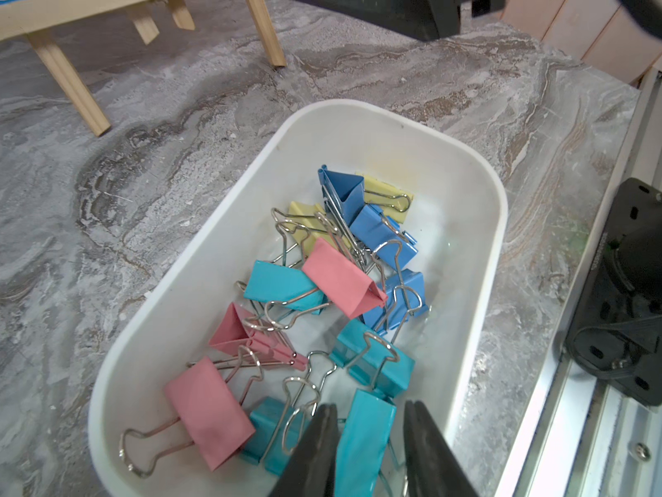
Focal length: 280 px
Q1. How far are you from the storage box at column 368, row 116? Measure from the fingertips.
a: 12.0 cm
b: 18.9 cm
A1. b

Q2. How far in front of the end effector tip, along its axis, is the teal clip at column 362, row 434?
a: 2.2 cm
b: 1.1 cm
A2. a

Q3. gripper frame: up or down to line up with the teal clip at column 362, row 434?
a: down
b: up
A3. a

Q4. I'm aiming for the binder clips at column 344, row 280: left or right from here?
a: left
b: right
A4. a

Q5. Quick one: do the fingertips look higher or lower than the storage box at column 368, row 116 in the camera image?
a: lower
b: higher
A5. a

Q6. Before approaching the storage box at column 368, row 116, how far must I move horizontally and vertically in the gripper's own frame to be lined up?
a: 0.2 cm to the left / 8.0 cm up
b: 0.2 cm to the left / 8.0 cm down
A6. a

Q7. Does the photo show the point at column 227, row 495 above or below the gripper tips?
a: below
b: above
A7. a

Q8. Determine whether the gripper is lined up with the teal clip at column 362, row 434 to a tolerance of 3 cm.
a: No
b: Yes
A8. a

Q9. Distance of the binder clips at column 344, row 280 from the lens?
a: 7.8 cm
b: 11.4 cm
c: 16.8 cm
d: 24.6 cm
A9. c

